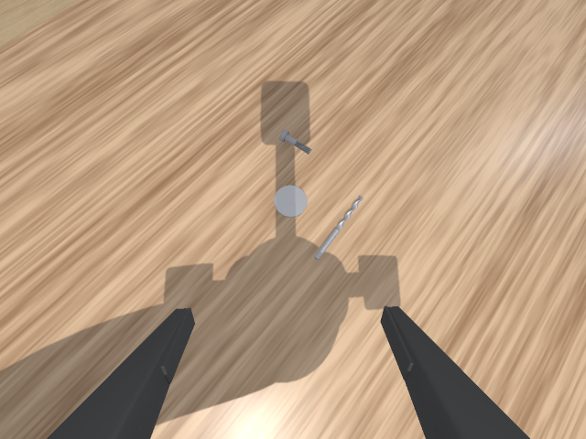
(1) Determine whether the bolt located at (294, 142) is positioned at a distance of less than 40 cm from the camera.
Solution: yes
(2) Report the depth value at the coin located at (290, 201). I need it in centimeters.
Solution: 18.4
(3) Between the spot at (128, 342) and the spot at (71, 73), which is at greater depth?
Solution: spot at (71, 73)
